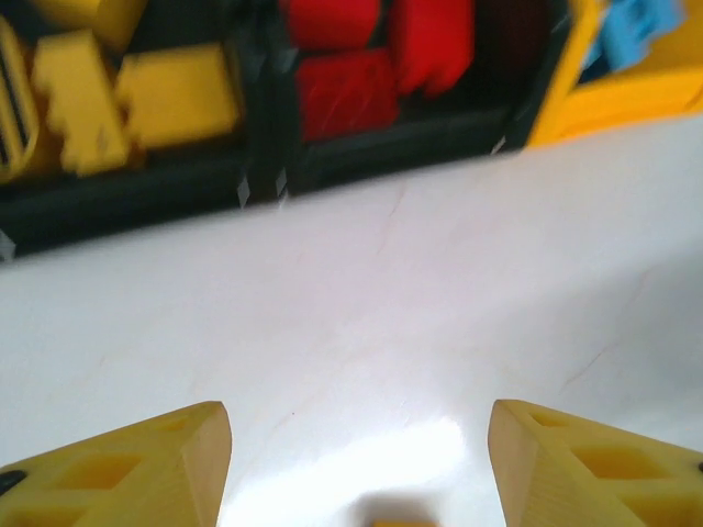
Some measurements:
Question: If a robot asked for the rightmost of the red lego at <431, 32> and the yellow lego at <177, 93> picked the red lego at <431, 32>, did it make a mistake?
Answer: no

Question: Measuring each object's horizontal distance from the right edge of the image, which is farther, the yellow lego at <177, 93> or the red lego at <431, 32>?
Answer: the yellow lego

